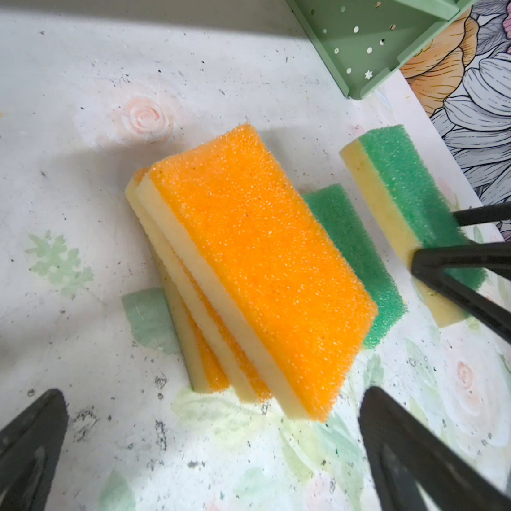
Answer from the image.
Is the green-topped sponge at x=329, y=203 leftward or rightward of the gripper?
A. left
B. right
B
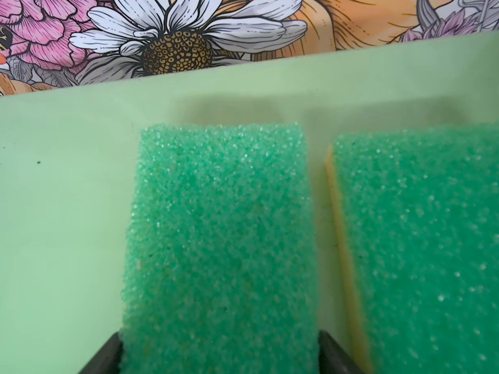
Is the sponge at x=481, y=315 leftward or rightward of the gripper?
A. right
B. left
A
